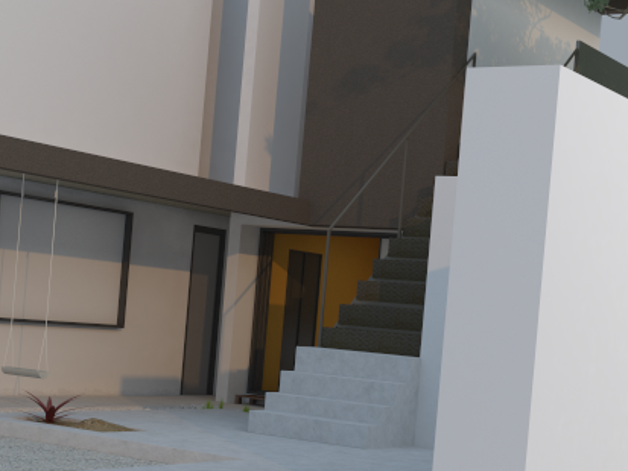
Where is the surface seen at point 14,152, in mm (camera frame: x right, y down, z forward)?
(-2409, -659, 11009)

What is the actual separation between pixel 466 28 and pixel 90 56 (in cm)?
396

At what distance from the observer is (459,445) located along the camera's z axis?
6286 millimetres

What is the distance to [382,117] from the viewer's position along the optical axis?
14.0m

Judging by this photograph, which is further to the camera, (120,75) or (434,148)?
(120,75)

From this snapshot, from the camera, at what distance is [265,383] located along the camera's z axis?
623 inches

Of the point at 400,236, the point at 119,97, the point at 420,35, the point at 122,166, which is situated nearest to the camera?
the point at 122,166

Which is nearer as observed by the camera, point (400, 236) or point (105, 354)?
point (400, 236)

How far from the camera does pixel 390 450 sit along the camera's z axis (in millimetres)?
10441

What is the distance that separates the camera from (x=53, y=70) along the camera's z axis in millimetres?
14044

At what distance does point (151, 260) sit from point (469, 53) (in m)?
4.29

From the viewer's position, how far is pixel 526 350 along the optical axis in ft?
20.2

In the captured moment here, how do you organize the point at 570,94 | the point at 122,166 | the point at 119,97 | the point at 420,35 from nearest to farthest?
the point at 570,94, the point at 122,166, the point at 420,35, the point at 119,97

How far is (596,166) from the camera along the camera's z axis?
660 cm

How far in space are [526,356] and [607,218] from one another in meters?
1.01

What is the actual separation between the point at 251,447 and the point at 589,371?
3762 millimetres

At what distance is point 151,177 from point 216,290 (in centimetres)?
421

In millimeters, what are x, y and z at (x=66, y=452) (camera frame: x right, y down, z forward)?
(-1765, 1545, 9544)

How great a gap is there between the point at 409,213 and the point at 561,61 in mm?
3350

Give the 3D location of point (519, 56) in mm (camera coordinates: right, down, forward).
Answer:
(2262, -1956, 14891)

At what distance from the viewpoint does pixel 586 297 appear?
259 inches

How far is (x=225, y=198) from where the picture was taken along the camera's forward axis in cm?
1327

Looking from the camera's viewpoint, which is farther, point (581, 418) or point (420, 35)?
point (420, 35)
